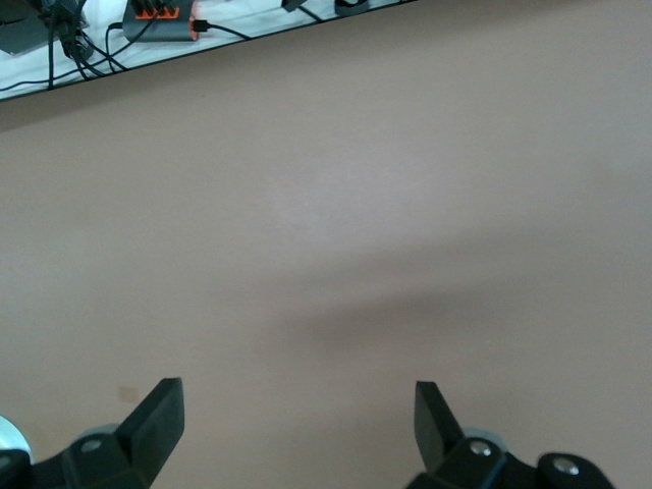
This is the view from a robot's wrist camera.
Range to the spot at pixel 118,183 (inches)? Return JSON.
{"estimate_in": 22.4}
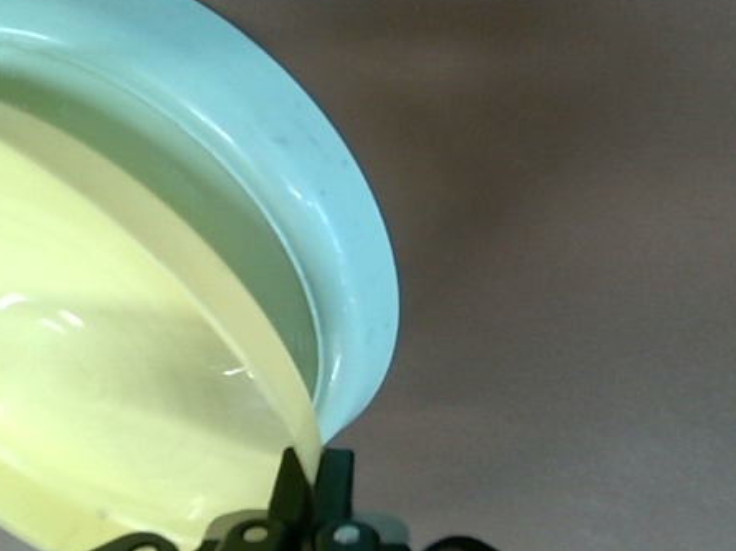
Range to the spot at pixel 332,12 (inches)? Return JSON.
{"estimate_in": 5.6}
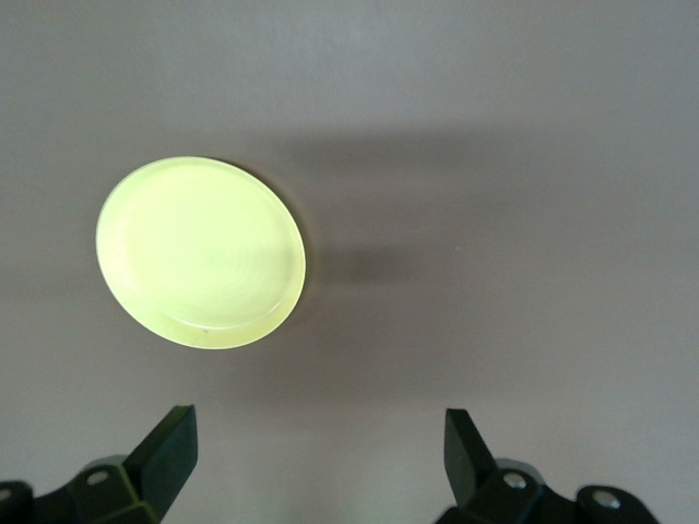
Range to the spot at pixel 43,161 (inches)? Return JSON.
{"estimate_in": 14.2}
